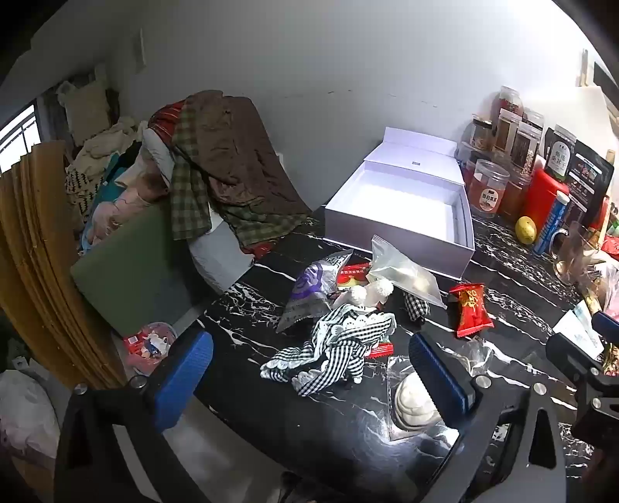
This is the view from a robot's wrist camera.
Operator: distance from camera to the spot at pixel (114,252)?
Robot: 66.3 cm
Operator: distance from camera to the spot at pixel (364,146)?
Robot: 71.4 cm
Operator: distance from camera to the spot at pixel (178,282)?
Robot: 95.9 cm
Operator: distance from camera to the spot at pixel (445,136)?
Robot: 53.8 cm
